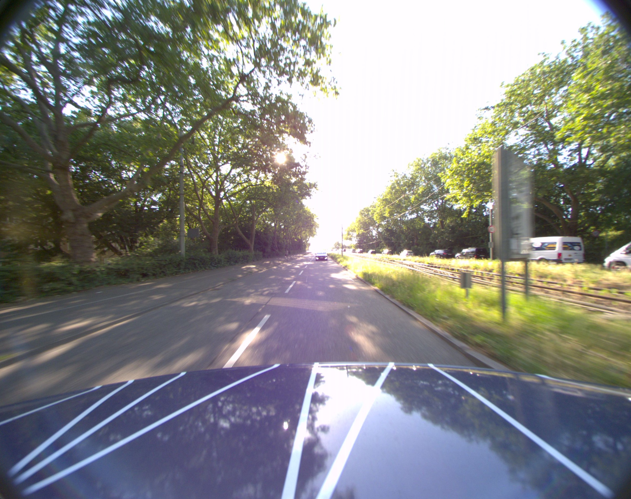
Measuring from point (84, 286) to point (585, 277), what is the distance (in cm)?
2123

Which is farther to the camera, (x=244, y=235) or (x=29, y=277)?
(x=244, y=235)

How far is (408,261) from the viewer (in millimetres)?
27271

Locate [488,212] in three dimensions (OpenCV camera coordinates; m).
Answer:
(27.02, -6.26, 34.89)

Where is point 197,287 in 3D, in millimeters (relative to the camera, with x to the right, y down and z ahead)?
(-5705, 1714, 10595)

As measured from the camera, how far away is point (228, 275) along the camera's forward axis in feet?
51.0

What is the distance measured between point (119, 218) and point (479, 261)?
30389 mm

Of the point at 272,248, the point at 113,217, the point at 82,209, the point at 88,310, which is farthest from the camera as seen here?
the point at 272,248

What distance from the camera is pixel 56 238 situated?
18.7m

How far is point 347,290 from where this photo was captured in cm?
914

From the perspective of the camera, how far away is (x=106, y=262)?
12.5 m

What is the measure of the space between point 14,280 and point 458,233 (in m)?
44.6

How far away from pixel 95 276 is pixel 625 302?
63.5 feet

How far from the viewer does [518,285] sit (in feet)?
32.4

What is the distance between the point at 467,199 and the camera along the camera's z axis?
24.1m

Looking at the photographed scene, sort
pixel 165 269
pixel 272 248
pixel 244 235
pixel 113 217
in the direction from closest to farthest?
pixel 165 269 < pixel 113 217 < pixel 244 235 < pixel 272 248

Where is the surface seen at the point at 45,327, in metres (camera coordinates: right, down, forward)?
(-6.41, 1.77, 5.24)

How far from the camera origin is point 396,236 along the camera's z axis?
64338 millimetres

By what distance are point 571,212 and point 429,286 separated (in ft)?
88.8

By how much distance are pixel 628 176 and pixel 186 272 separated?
3706 centimetres

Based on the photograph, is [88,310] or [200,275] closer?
[88,310]

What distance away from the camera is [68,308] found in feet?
22.6
